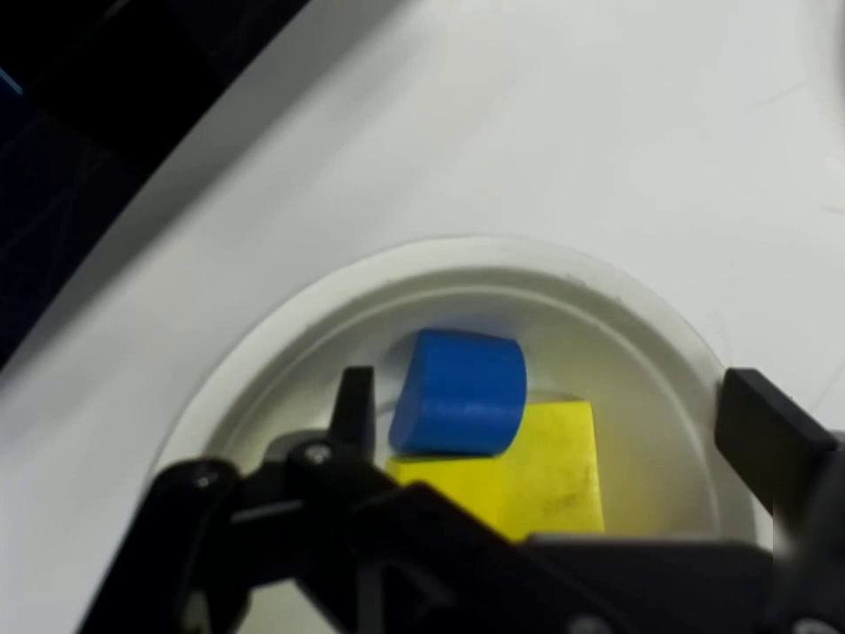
1. From this photo, how wide is the blue block located at 458,415 in cm? Roughly is fine.
3 centimeters.
2. Say the depth of the blue block located at 458,415. In cm, please. Roughly is fine.
17 centimeters.
